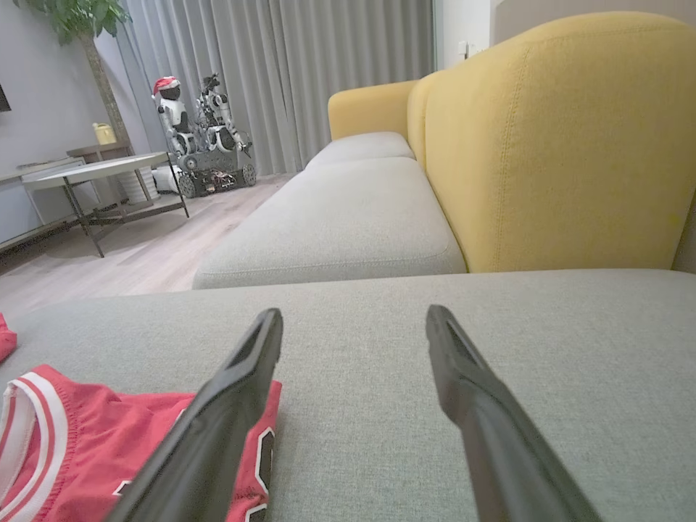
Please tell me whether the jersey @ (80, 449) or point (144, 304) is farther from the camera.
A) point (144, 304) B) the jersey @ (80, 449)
A)
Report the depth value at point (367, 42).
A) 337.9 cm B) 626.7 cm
A)
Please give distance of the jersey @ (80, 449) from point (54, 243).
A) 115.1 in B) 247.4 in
A)
